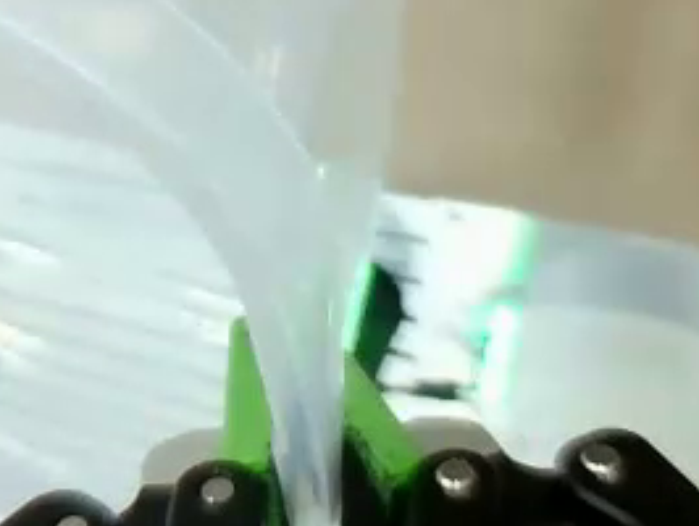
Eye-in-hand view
How far does point <282, 311> lie from the point of view of this shot in millimetres? Number only. 124
Estimate the real-world distance between point <282, 311> and point <500, 88>. Give it in millimetres. Number only. 253
For this image, determine the depth of point <429, 143>. Give it in millimetres. Number only. 376
Estimate the distance between the camera and point <500, 88>. Give it in millimetres. Number only. 357
In terms of distance from the camera, does point <624, 222> exceed point <490, 506>? yep
How far does point <445, 98> sit from point <624, 222> in millimetres? Number only. 88
